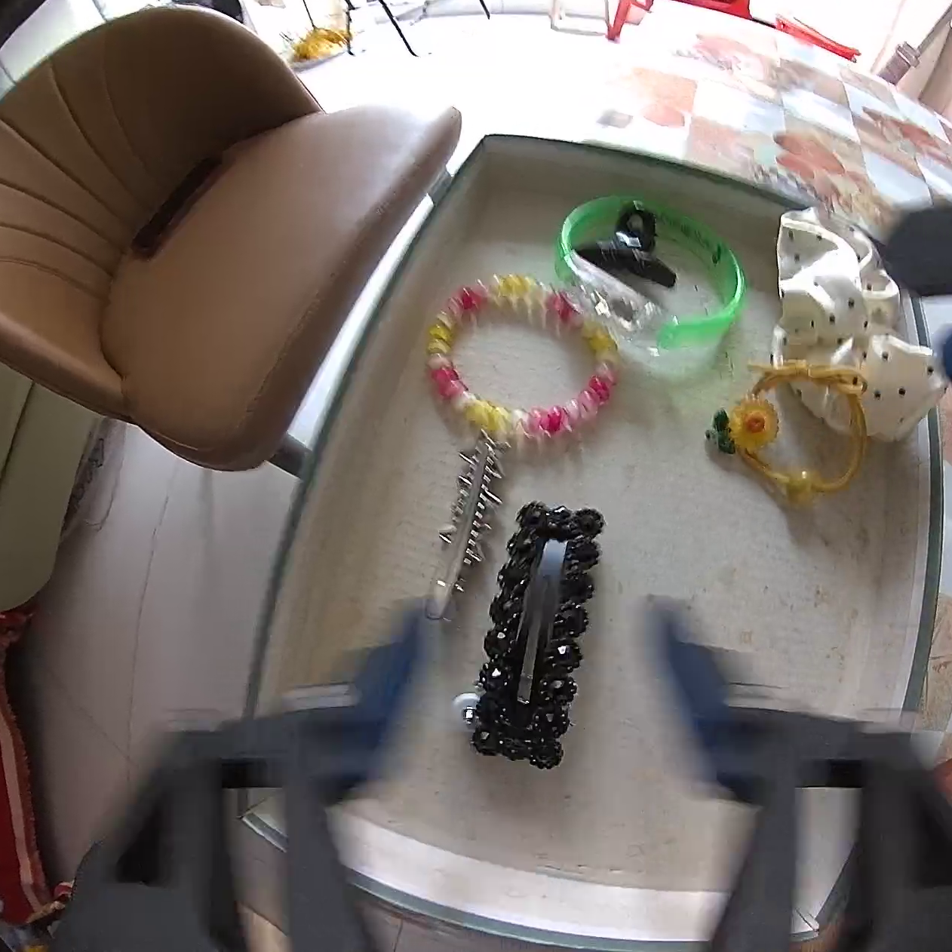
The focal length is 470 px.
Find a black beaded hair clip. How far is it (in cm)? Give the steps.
Location: (520, 711)
Endpoints: (492, 624), (576, 640)
Size in pixels = sqrt((576 - 492)^2 + (640 - 624)^2) = 86 px
Actual size ≈ 2.5 cm
Distance from the camera = focal length * actual size / size in pixels = 470 * 2.5 / 86 = 13.7 cm
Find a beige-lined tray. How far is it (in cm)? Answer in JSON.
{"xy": [814, 592], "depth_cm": 14.6}
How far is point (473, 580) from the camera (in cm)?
15.0
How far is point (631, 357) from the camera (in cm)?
16.7
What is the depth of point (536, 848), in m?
0.128
